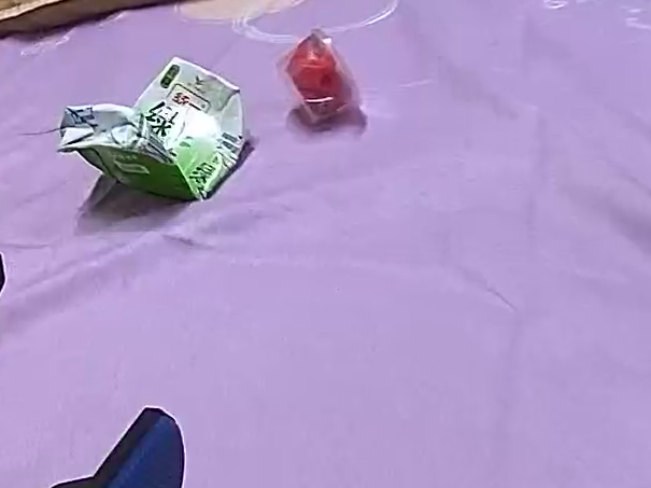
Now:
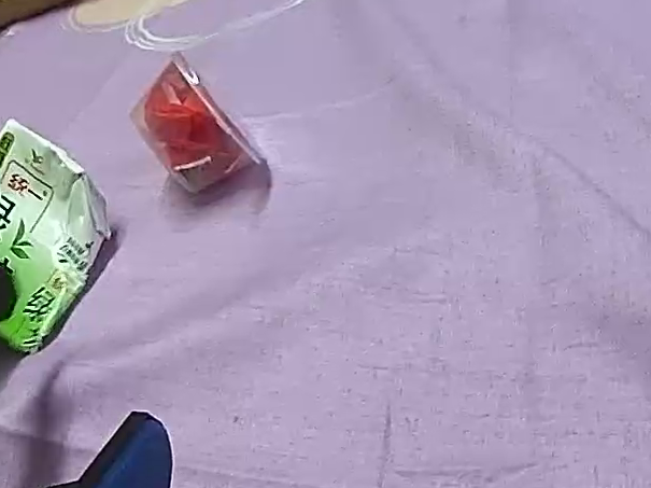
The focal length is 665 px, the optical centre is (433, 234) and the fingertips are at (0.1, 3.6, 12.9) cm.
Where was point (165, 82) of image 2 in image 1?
[306, 45]
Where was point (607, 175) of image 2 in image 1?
[587, 129]
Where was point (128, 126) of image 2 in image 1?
[268, 75]
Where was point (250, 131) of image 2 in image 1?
[347, 93]
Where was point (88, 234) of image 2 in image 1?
[240, 130]
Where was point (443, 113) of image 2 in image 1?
[479, 90]
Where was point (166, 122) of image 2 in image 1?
[304, 71]
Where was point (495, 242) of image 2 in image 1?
[510, 155]
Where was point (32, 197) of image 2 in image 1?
[193, 109]
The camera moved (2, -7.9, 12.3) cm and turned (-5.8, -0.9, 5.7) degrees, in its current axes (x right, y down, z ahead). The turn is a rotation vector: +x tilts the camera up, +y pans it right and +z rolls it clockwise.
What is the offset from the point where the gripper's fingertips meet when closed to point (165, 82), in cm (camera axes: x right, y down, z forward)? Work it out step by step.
Match in image 1: (306, 45)
Lens distortion: too large to triangulate
Estimated depth ≈ 23.5 cm
Right of the camera ≈ -10.3 cm
Down from the camera ≈ -5.8 cm
From the fingertips = (right, down, depth) - fingertips = (-10.3, -5.8, 23.5) - (0.1, 3.6, 12.9) = (-10.4, -9.4, 10.6) cm
Is that point where the fingertips would close? no
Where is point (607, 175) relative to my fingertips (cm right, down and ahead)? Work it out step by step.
Match in image 1: (587, 129)
Lens distortion: small
With the camera's turn undone = (587, 129) rotated by (5.8, 0.9, -5.7) degrees = (587, 42)
Shift in y = 42 - 175 = -133 px
Pixels from centre = 42 - 234 = -192 px
Depth = (focal length × move down - pixels from centre × move ahead) / shift = (665 × (-7.9) - (-192) × 12.3) / (-133) = (-5253.5 - (-2361.6)) / (-133) = -2891.9 / (-133) = 21.7 cm
Right of the camera = (x - centre x) × depth / focal length = (607 - 433) × 21.7 / 665 = 5.7 cm
Down from the camera = (y - centre y) × depth / focal length = (175 - 234) × 21.7 / 665 = -1.9 cm
From the fingertips = (right, down, depth) - fingertips = (5.7, -1.9, 21.7) - (0.1, 3.6, 12.9) = (5.6, -5.5, 8.8) cm
Is that point where the fingertips would close? no
